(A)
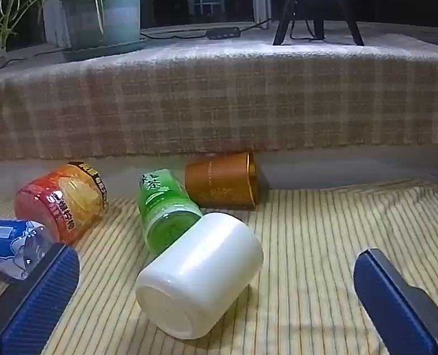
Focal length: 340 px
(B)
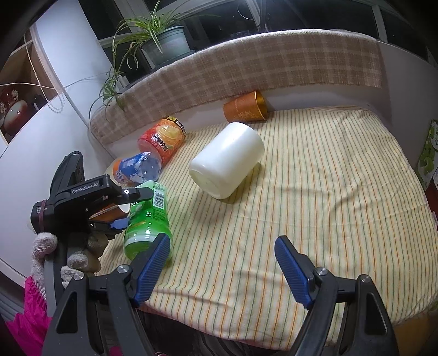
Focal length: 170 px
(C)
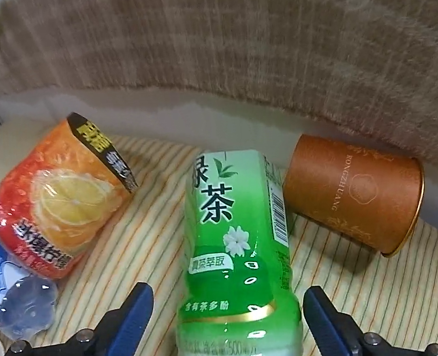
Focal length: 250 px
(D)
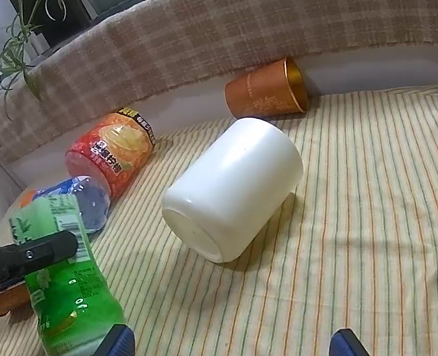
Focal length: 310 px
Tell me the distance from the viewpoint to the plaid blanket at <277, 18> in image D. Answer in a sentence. From the lens, the plaid blanket at <277, 18> in image D is about 33.4 cm away.
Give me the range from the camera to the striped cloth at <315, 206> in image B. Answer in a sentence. The distance between the camera and the striped cloth at <315, 206> in image B comes out to 18.6 cm.
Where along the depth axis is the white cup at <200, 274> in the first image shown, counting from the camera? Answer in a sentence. The distance from the camera to the white cup at <200, 274> in the first image shown is 24.7 cm.
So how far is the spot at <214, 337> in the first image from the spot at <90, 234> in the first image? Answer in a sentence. The vector from the spot at <214, 337> in the first image to the spot at <90, 234> in the first image has a length of 22.0 cm.
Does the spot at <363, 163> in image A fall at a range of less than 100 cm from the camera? Yes
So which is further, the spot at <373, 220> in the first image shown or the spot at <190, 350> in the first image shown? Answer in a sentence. Between the spot at <190, 350> in the first image shown and the spot at <373, 220> in the first image shown, the one that lies farther from the camera is the spot at <373, 220> in the first image shown.
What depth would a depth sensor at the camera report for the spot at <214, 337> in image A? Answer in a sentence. The spot at <214, 337> in image A sits 26.4 cm from the camera.
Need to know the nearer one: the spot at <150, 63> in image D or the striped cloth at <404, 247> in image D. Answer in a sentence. Out of the spot at <150, 63> in image D and the striped cloth at <404, 247> in image D, closest to the camera is the striped cloth at <404, 247> in image D.
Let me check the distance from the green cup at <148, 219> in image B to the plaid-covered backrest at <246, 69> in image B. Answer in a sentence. The straight-line distance between the green cup at <148, 219> in image B and the plaid-covered backrest at <246, 69> in image B is 34.4 cm.
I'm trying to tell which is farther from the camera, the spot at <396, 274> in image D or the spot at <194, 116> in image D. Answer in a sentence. Out of the spot at <396, 274> in image D and the spot at <194, 116> in image D, the one further from the camera is the spot at <194, 116> in image D.
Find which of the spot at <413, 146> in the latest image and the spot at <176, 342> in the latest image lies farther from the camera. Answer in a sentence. Seen from the camera, of the spot at <413, 146> in the latest image and the spot at <176, 342> in the latest image the further one is the spot at <413, 146> in the latest image.
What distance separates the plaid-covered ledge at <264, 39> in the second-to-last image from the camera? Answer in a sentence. The camera sees the plaid-covered ledge at <264, 39> in the second-to-last image at a depth of 12.0 cm.
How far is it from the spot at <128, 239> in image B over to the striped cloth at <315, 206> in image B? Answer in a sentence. Measured in 3D, the distance from the spot at <128, 239> in image B to the striped cloth at <315, 206> in image B is 23.5 cm.
